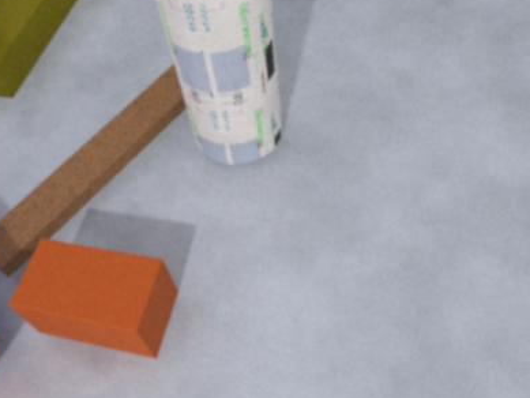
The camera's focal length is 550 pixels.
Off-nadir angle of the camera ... 35°
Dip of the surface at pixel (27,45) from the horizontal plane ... 90°
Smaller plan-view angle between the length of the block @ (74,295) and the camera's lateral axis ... 12°
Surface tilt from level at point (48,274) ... 0°
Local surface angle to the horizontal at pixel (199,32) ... 90°
